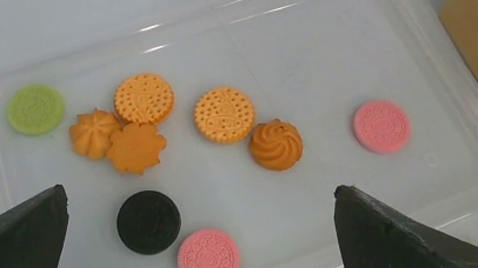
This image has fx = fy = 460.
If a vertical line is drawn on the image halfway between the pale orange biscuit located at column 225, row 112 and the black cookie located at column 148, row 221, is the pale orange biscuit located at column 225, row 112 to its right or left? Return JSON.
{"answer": "right"}
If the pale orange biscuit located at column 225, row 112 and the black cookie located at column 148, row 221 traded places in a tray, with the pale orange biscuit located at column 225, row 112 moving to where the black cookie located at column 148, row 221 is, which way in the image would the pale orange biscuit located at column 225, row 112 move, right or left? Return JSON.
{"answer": "left"}
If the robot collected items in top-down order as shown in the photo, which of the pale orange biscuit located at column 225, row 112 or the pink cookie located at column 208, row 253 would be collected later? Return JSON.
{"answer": "the pink cookie"}
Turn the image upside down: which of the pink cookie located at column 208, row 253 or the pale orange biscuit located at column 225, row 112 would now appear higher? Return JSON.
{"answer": "the pink cookie"}
